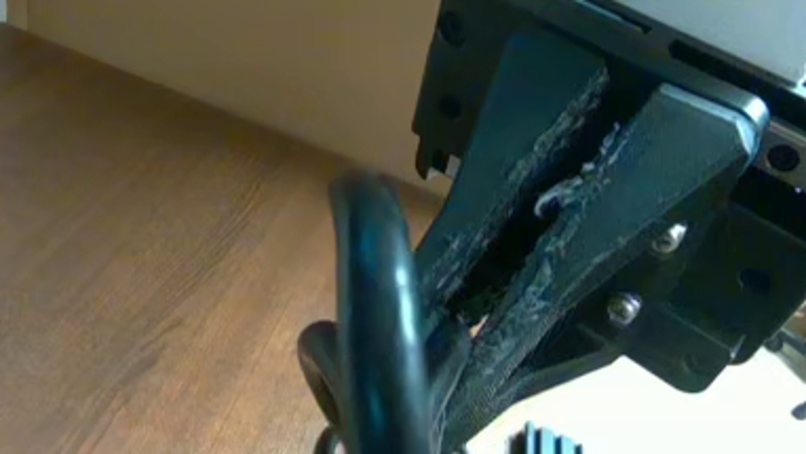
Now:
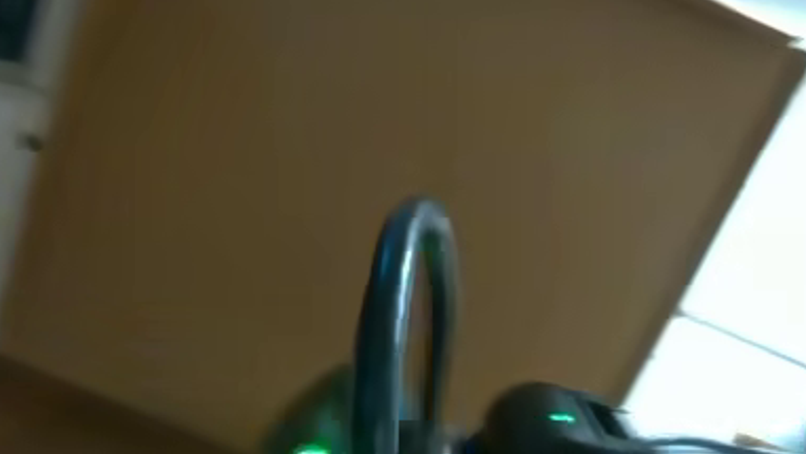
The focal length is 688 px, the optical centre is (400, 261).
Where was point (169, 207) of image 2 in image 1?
out of view
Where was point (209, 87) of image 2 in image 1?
out of view
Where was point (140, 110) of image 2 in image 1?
out of view
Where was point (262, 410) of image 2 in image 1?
[312, 92]
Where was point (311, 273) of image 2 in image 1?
out of view
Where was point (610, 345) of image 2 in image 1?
out of view
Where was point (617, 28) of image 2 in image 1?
out of view
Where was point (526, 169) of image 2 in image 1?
out of view
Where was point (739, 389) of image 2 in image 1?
out of view
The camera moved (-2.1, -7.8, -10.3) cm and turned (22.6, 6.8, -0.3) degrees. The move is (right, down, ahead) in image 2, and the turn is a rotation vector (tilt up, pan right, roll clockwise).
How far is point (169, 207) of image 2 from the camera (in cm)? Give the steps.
Match in image 1: out of view, so can't triangulate
Estimated depth ~ 92.5 cm
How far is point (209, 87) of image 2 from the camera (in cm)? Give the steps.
Match in image 1: out of view, so can't triangulate
Estimated depth ~ 88.5 cm
